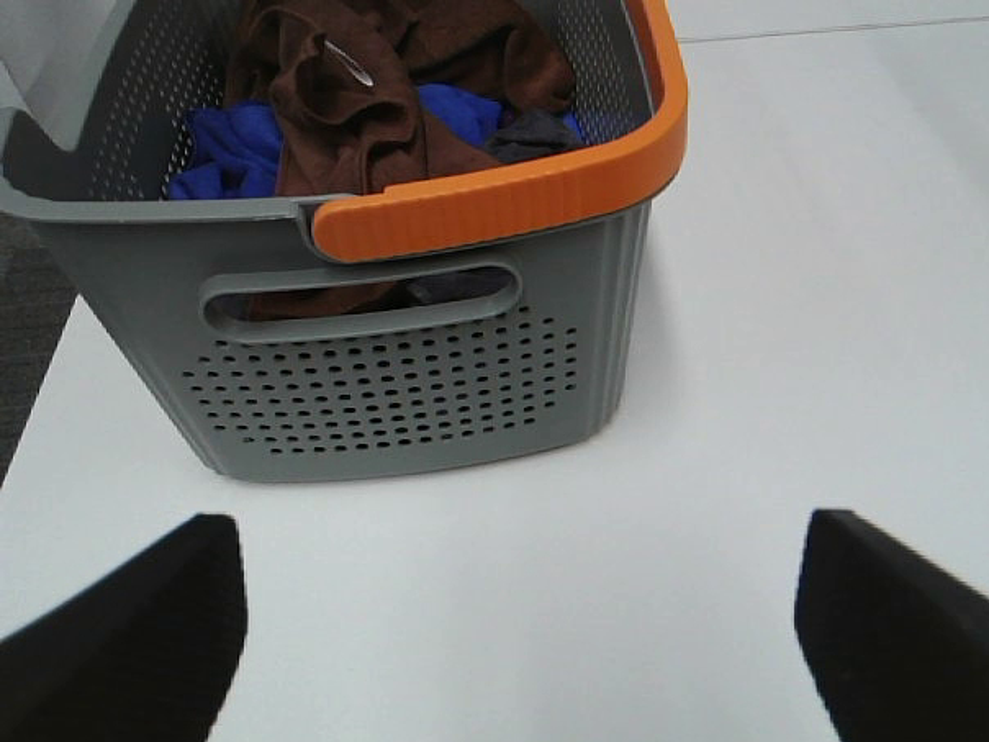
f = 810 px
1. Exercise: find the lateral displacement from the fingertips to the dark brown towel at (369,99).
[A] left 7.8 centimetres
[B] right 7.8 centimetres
[A]
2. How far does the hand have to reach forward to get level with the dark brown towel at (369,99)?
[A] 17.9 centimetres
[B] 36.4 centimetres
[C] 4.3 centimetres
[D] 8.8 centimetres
[B]
